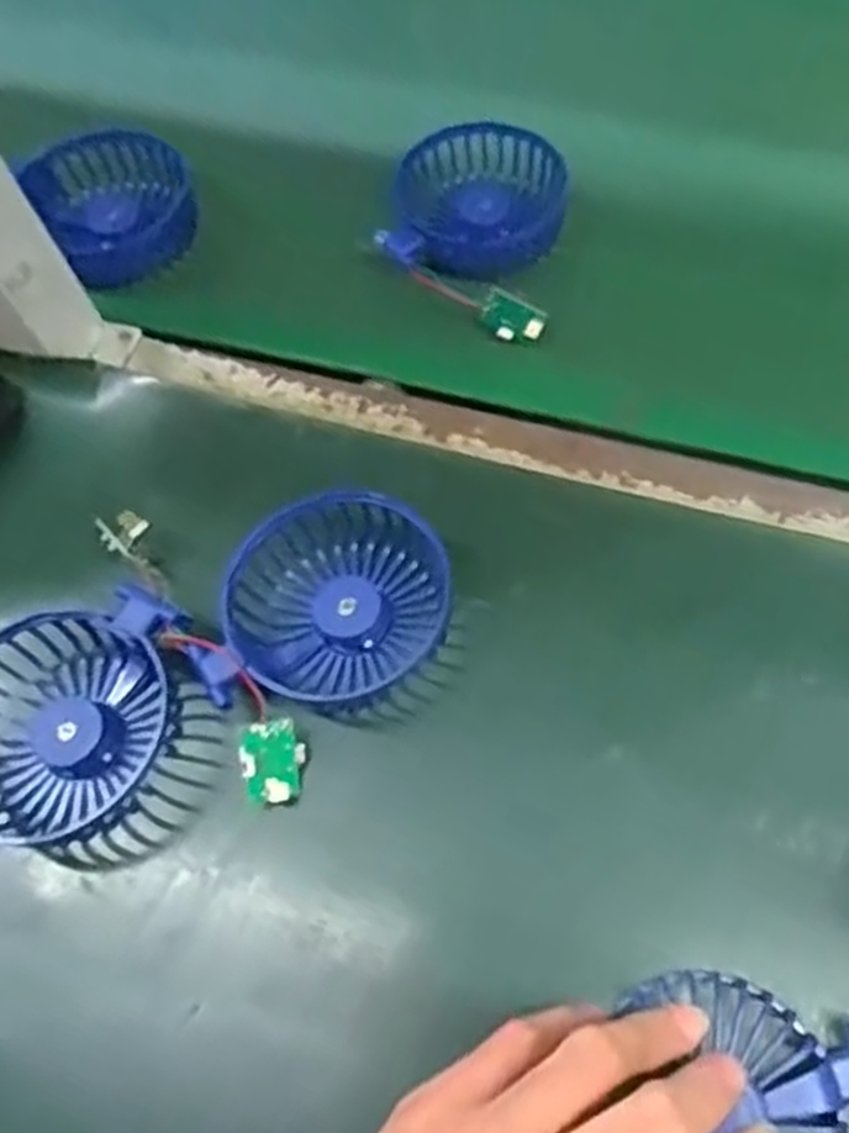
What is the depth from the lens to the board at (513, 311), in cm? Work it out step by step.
Edges: (481, 303), (541, 336)
Actual size across the view: about 3.4 cm
Apparent size = sqrt((541 - 481)^2 + (336 - 303)^2) = 68 px
Focal length: about 940 px
Distance from the camera = focal length * actual size / apparent size = 940 * 3.4 / 68 = 47.0 cm
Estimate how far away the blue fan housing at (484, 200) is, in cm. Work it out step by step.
Edges: (393, 200), (567, 200)
Actual size across the view: about 9.3 cm
Apparent size = 567 - 393 = 174 px
Distance from the camera = focal length * actual size / apparent size = 940 * 9.3 / 174 = 50.2 cm
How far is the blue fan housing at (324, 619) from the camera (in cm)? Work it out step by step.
Edges: (221, 604), (453, 604)
Actual size across the view: about 9.5 cm
Apparent size = 453 - 221 = 232 px
Distance from the camera = focal length * actual size / apparent size = 940 * 9.5 / 232 = 38.5 cm
